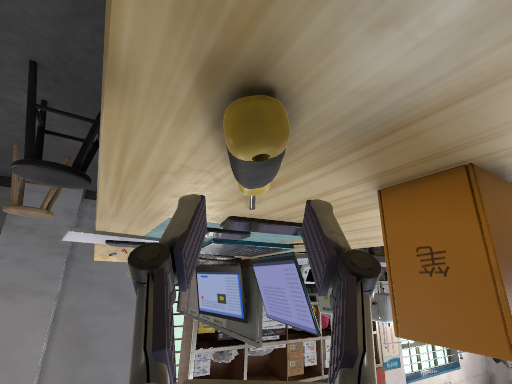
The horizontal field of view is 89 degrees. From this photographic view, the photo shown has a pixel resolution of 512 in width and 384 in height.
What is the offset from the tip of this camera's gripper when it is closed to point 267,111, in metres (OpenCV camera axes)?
(0.006, -0.056, -0.016)

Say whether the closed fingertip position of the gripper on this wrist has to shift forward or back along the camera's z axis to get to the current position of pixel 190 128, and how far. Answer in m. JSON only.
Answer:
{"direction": "forward", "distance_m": 0.028}

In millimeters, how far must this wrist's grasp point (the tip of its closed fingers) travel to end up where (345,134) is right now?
84

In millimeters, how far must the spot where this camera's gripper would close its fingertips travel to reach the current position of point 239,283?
1088

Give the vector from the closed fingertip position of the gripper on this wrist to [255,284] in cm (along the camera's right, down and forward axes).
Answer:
(-0.2, 38.3, 100.1)

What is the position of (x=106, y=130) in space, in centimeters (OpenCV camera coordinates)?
(-9.6, -4.0, 16.8)

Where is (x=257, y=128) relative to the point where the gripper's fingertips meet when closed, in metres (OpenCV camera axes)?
(0.001, -0.047, -0.019)

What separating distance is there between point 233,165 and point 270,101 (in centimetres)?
4.2

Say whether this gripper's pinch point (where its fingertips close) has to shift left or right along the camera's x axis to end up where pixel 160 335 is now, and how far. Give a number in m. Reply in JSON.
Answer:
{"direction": "left", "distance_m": 0.025}

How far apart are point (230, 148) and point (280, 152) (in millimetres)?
25

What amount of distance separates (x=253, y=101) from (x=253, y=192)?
9.2 cm

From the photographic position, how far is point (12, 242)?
222.2 cm

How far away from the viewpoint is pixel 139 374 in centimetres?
6.9

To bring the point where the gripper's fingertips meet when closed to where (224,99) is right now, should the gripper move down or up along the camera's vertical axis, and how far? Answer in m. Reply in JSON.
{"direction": "up", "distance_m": 0.067}

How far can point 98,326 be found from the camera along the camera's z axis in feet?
8.36

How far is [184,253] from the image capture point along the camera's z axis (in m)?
0.10

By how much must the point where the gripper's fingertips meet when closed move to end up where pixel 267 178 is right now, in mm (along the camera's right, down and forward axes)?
(8, -28, 28)

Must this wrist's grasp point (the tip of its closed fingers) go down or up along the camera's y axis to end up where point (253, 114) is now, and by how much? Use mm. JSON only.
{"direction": "up", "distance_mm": 54}

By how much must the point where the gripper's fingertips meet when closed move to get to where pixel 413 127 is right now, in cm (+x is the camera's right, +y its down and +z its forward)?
(9.3, -5.7, 1.9)

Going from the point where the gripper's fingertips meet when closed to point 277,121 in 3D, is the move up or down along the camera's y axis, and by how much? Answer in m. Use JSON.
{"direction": "up", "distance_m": 0.051}
